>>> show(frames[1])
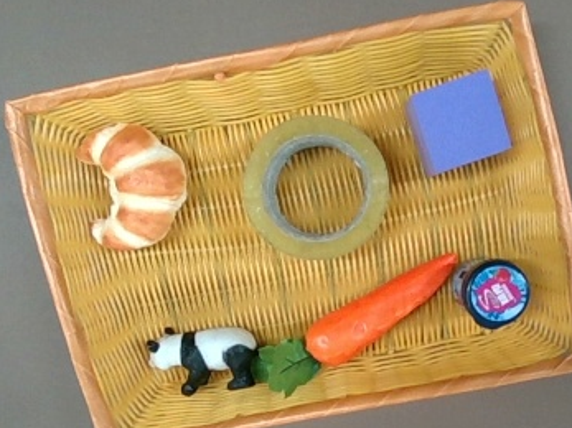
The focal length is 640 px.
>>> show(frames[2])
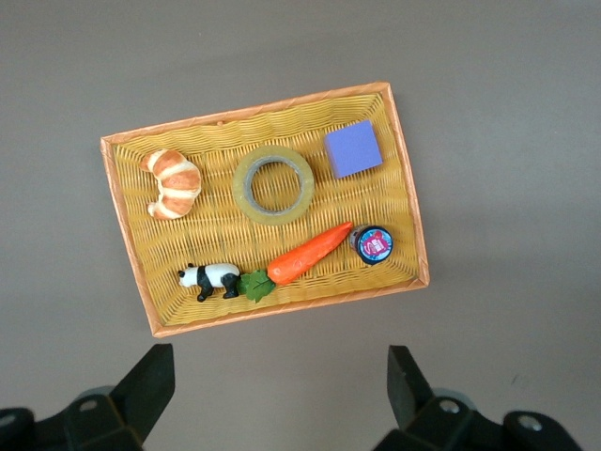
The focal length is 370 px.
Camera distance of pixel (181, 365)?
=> About 572 mm.
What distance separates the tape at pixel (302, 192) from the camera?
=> About 499 mm.
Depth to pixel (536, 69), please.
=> About 536 mm.
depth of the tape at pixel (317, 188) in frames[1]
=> About 547 mm.
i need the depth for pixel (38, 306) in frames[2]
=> About 563 mm.
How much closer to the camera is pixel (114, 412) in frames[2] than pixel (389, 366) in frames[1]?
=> 415 mm.
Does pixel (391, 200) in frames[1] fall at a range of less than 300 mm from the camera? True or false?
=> False.
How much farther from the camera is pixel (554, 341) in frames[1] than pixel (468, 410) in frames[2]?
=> 374 mm.
